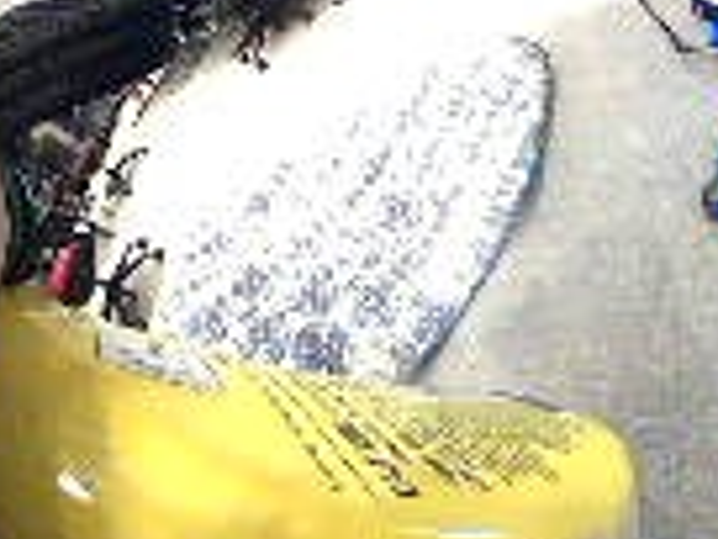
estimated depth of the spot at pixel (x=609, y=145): 20.7 cm.
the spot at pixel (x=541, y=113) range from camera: 23.1 cm.
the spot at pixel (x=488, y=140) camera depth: 24.8 cm.
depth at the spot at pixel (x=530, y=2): 92.2 cm.
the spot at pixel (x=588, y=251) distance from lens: 20.7 cm.
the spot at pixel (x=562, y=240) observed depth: 21.9 cm.
